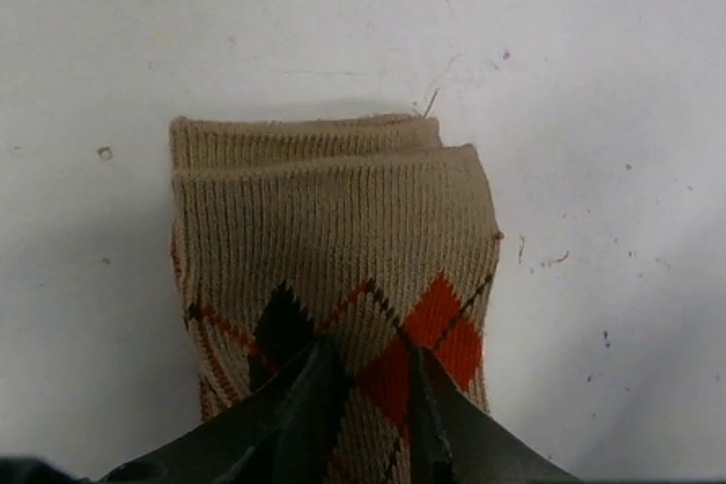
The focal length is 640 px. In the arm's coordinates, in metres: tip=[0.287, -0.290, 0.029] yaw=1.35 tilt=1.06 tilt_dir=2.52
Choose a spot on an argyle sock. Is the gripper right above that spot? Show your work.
Argyle sock: at (365, 245)
Spot straight below the gripper: (367, 357)
Offset right in the image ≈ -0.005 m
Offset up in the image ≈ 0.026 m
Image right, in the arm's axes = (cos(yaw), sin(yaw)) = (cos(1.35), sin(1.35)) = (0.219, 0.976)
Image up, in the arm's axes = (-sin(yaw), cos(yaw)) = (-0.976, 0.219)
Move = offset right · image right + offset up · image up = -0.005 · (0.219, 0.976) + 0.026 · (-0.976, 0.219) = (-0.026, 0.001) m
Goal = tip + move = (0.287, -0.290) + (-0.026, 0.001) = (0.261, -0.289) m
Distance to move = √((-0.026)² + 0.001²) = 0.026 m
Lined up (within 0.02 m)? 0.026 ≥ 0.02, so no
